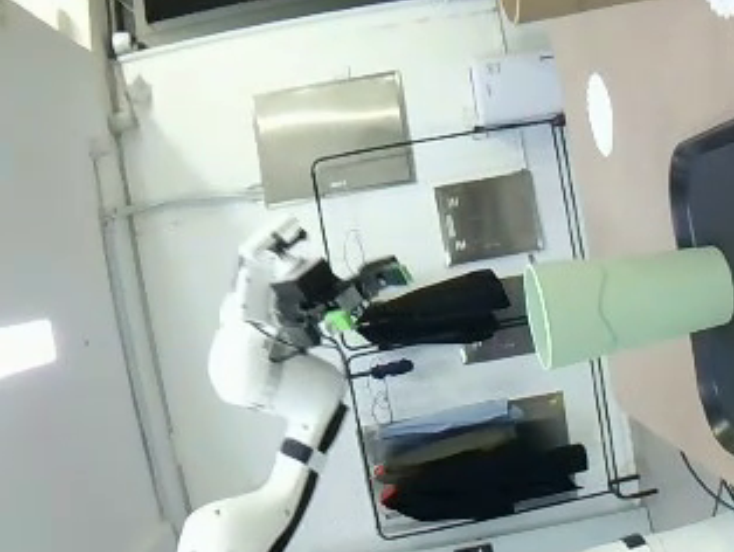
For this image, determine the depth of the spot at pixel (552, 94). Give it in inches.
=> 163.0 in, roughly.
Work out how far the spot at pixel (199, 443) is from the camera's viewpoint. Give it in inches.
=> 172.5 in from the camera.
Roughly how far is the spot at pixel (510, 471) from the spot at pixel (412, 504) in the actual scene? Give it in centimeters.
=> They're about 55.1 cm apart.
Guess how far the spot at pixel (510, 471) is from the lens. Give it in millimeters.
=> It's 4337 mm away.
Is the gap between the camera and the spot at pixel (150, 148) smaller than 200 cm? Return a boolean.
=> False
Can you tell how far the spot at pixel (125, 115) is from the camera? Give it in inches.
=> It's 173.7 in away.
